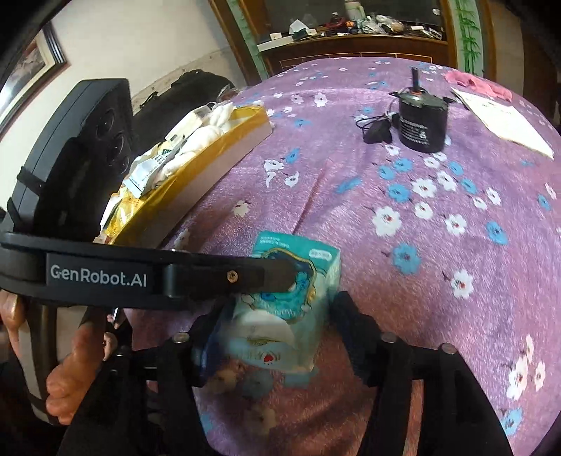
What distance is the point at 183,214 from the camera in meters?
0.190

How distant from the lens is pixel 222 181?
0.224m

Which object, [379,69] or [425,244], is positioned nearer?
[425,244]

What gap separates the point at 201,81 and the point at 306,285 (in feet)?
5.063

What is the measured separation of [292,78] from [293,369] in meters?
0.610

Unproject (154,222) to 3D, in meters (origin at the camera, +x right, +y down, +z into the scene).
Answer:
(-0.113, -0.015, 0.163)

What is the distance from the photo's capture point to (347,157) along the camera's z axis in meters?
0.189

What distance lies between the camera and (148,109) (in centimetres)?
91.4

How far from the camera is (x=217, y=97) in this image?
3.650 feet

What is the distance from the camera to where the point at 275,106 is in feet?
1.037

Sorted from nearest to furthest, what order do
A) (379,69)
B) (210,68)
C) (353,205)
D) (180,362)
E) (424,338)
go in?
(180,362) → (424,338) → (353,205) → (379,69) → (210,68)

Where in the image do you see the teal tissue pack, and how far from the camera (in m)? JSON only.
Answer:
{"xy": [294, 298], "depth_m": 0.096}

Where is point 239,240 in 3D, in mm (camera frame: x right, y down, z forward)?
(-35, 0, 164)

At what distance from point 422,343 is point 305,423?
0.072 m

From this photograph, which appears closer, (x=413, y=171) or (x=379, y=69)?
(x=413, y=171)

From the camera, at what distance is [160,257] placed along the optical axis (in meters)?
0.068

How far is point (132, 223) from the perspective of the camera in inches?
5.70

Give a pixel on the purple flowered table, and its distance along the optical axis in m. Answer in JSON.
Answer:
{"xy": [420, 228], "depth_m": 0.126}

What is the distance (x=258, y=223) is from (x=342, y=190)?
7.1 cm
